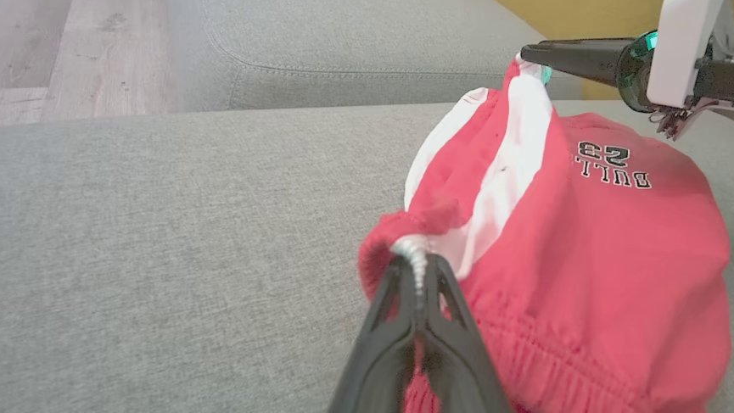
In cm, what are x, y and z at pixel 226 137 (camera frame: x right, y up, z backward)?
(-8.9, 4.3, -27.9)

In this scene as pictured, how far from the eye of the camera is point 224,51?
47.1cm

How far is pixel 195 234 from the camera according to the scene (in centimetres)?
20.6

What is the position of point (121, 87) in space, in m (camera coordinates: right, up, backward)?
(-0.537, 0.261, -0.986)

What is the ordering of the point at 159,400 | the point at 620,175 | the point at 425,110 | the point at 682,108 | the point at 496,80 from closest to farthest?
1. the point at 159,400
2. the point at 682,108
3. the point at 620,175
4. the point at 425,110
5. the point at 496,80

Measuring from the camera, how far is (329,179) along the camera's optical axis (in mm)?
254

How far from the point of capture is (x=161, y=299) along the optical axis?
176mm

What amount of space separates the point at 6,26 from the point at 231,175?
4.189 feet

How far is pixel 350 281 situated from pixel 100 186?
14.0 centimetres

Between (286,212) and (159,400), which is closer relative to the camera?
(159,400)

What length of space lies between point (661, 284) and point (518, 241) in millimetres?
71

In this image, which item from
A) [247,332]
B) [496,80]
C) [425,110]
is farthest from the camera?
[496,80]

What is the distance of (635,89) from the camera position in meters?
0.227

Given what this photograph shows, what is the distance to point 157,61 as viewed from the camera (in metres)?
1.098

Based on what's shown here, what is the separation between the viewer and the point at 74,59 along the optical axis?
41.13 inches

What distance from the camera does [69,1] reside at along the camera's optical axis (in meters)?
1.287

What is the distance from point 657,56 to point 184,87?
1.648ft

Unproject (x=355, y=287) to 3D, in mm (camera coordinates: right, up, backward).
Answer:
(-5, -38, -192)

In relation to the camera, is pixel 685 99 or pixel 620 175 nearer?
pixel 685 99

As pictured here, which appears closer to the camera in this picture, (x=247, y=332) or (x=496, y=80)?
(x=247, y=332)

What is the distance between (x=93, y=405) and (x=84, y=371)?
0.047 feet

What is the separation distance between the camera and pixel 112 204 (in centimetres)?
21.6

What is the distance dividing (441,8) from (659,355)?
59.3 cm
